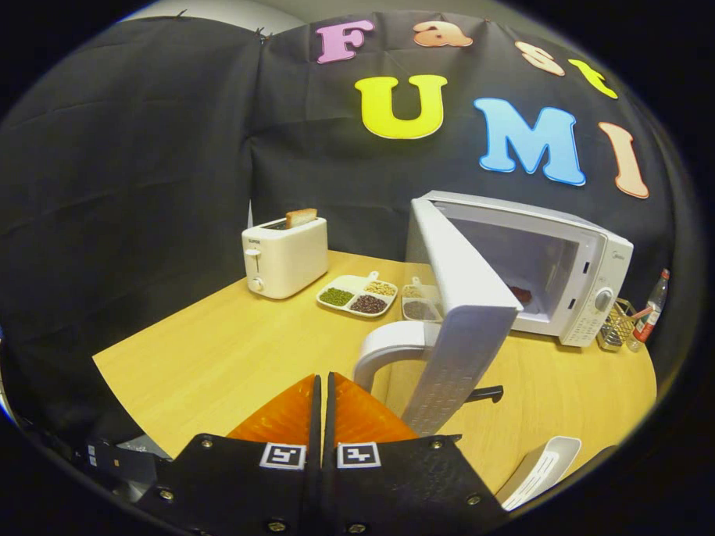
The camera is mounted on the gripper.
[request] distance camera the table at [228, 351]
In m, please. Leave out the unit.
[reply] 0.362
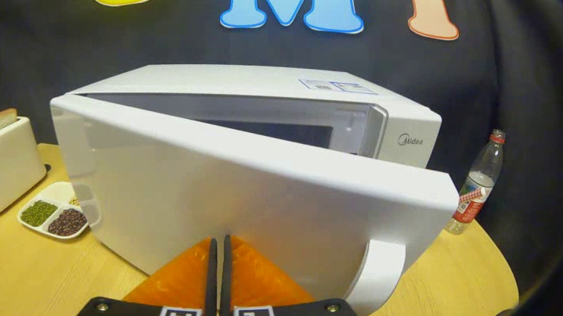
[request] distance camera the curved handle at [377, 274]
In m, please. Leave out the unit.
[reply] 0.107
